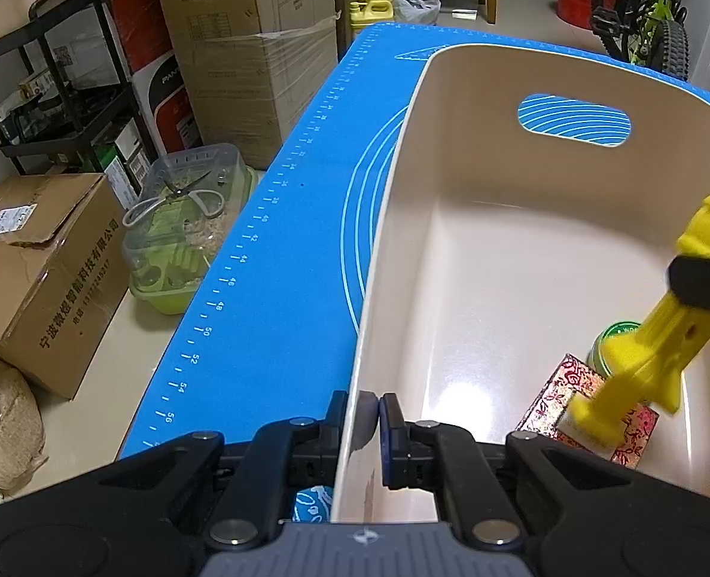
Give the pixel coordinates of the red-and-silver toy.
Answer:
This photo doesn't show any red-and-silver toy.
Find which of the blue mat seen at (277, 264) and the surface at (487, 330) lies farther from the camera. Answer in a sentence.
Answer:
Between the blue mat seen at (277, 264) and the surface at (487, 330), the greater distance from the camera belongs to the blue mat seen at (277, 264).
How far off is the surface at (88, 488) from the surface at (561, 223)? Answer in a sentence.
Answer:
As the crow flies, the surface at (561, 223) to the surface at (88, 488) is 31.5 centimeters.
